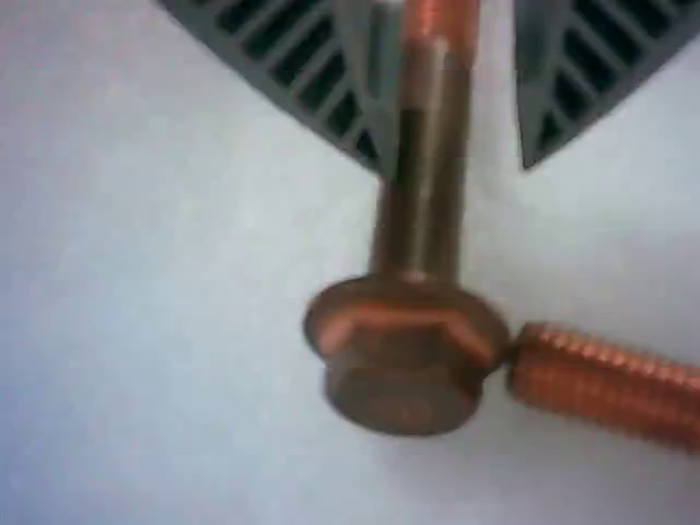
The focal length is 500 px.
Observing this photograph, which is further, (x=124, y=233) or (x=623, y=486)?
(x=623, y=486)

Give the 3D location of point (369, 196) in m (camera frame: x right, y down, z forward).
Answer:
(0.008, -0.015, 0.124)

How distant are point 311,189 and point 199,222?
0.030 meters

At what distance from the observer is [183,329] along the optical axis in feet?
0.483

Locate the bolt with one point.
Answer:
(420, 264)

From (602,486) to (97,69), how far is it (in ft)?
0.725

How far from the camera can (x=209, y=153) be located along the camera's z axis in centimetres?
11.7

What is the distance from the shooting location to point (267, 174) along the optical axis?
0.120m

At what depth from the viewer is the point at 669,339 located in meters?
0.151

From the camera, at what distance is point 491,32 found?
10.3cm

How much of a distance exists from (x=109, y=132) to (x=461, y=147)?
0.257 feet

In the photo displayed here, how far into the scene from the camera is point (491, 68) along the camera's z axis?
107 millimetres

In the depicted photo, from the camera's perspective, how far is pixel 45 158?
0.117m

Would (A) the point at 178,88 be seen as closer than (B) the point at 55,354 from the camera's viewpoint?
Yes

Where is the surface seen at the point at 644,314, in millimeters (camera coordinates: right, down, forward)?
(89, 17, 146)

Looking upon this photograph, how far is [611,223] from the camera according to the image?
128 millimetres

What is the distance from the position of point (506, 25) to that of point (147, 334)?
0.124 metres
